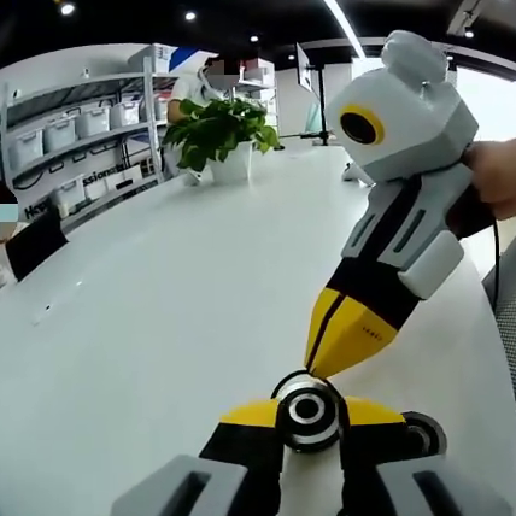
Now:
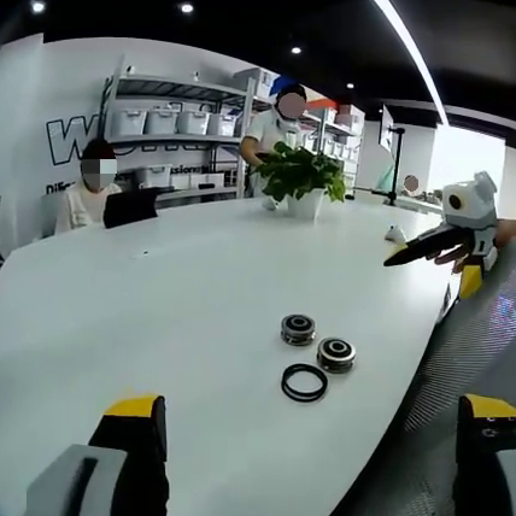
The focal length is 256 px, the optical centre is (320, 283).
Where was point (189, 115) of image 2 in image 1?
[87, 115]
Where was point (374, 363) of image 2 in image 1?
[461, 417]
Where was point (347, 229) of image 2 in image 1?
[293, 180]
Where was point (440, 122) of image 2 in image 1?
[356, 56]
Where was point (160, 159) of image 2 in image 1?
[70, 174]
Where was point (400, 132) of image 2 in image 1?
[320, 68]
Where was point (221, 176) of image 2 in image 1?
[137, 168]
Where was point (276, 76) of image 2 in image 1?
[173, 49]
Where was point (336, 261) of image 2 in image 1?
[300, 226]
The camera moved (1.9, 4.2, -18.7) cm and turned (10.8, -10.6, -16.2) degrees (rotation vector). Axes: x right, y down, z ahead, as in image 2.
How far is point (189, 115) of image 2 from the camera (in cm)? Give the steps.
Same point in image 1: (87, 115)
Lens distortion: too large to triangulate
Depth by eye ≈ 166.9 cm
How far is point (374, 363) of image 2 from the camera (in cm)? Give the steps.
Same point in image 1: (461, 417)
Lens distortion: too large to triangulate
Depth by eye ≈ 28.1 cm
